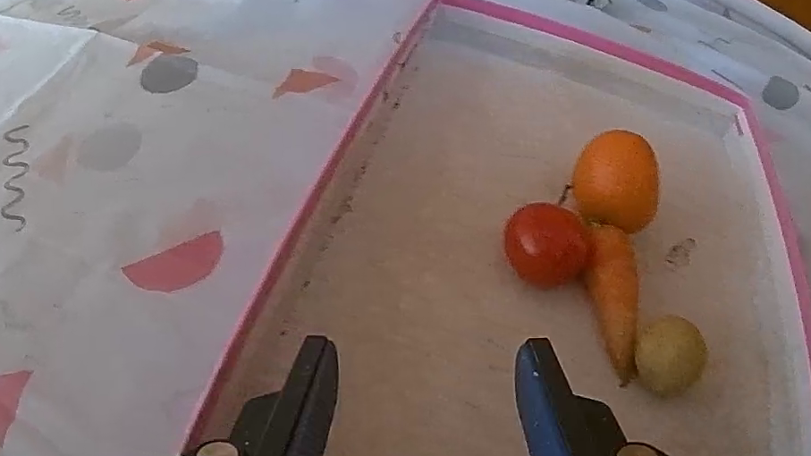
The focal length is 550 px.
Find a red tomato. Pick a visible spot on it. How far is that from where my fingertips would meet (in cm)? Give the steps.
Where the fingertips would meet: at (423, 348), depth ~ 13.1 cm
Red tomato: at (545, 245), depth ~ 18.0 cm
Forward = object depth - fingertip depth = 18.0 - 13.1 = 4.9 cm
Right of the fingertips ~ 4.1 cm
Down from the fingertips ~ -2.1 cm
Total distance = sqrt(forward**2 + right**2 + down**2) = sqrt(4.9**2 + 4.1**2 + (-2.1)**2) = 6.7 cm
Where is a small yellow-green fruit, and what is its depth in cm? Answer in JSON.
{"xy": [671, 354], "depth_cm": 16.3}
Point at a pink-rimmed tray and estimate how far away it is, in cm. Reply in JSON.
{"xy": [331, 182], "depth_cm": 18.3}
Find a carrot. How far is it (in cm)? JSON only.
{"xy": [614, 294], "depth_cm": 17.9}
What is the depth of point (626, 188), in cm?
19.4
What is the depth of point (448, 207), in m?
0.212
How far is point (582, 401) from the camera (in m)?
0.092
